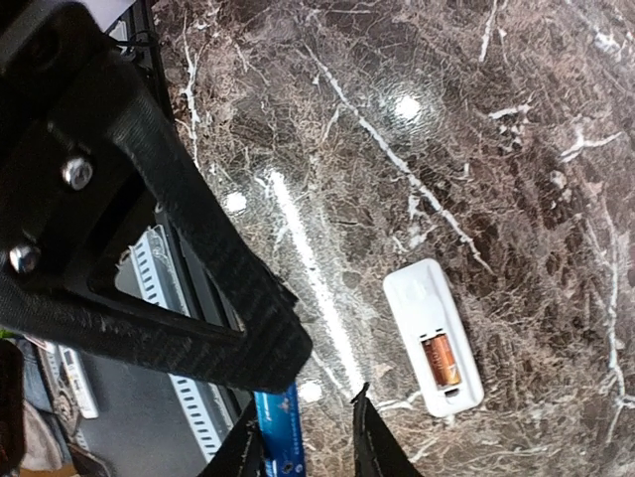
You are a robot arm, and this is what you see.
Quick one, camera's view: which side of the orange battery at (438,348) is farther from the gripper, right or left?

right

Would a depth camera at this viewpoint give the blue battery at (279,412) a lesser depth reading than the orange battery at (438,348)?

yes

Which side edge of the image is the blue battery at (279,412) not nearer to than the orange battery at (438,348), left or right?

right

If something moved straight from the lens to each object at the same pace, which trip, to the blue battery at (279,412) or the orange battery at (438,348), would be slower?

the orange battery

